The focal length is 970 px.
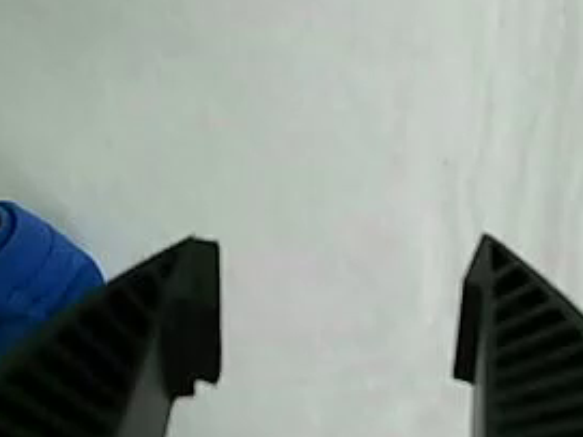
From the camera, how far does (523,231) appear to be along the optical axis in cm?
22.4

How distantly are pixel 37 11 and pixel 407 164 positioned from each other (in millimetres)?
97

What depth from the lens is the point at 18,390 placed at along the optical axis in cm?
10.0

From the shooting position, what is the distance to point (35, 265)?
0.691 feet

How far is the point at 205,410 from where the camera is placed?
23.9 centimetres

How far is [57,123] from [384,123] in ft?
0.26

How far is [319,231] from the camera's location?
230mm

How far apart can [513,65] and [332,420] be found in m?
0.09

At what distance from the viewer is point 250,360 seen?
0.775 feet

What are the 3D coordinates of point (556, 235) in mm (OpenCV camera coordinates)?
(60, 4, 223)

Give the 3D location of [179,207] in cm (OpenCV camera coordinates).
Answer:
(-2.7, -0.3, 23.4)

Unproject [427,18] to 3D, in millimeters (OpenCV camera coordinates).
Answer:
(31, -46, 221)

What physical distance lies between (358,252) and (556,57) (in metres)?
0.06

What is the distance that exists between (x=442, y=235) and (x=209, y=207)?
0.181 ft

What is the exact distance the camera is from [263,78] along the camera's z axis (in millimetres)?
228

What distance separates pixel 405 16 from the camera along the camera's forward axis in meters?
0.22

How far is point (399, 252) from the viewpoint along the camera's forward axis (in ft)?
0.75

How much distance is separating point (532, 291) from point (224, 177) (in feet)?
0.40
